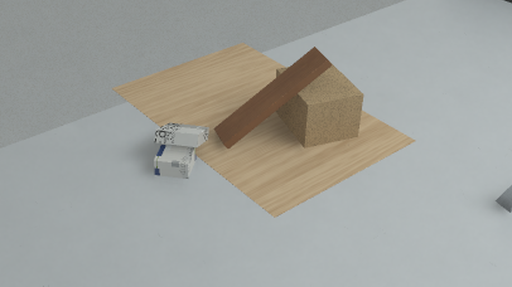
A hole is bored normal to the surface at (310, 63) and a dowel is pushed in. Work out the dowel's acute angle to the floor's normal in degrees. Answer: 35
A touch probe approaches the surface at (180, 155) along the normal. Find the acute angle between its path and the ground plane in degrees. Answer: 90
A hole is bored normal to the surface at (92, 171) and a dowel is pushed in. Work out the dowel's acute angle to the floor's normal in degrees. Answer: 0
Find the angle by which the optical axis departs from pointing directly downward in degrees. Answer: 55
